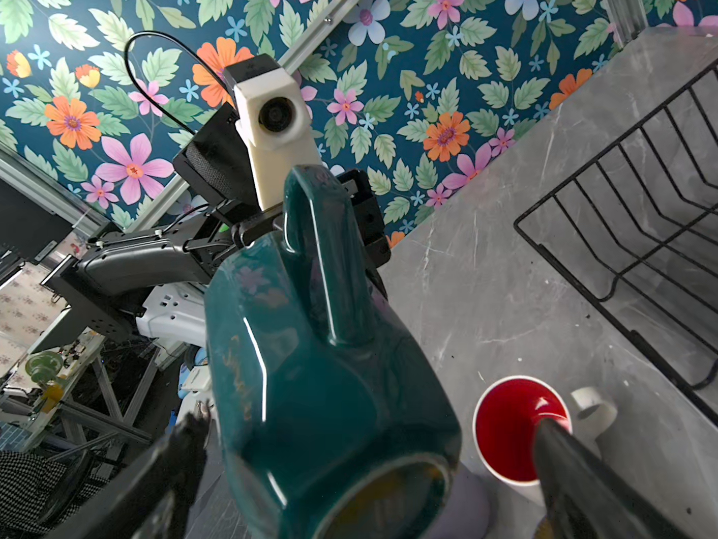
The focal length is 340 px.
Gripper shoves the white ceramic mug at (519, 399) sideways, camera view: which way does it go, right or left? Right.
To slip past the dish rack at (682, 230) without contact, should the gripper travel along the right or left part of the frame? Left.
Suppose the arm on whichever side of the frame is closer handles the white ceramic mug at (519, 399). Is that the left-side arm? No.
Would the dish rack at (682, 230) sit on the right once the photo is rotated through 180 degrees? No.
